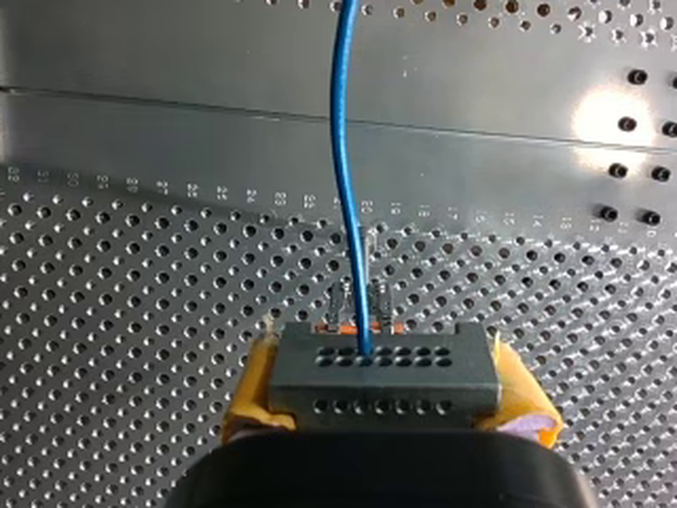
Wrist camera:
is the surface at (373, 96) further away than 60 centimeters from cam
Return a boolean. False
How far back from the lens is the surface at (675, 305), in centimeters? 45.3 centimeters
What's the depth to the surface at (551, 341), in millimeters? 463 millimeters
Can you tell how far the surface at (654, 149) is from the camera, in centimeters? 42.1 centimeters
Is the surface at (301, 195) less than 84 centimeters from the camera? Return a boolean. True
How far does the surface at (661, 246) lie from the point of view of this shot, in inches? 17.3 inches
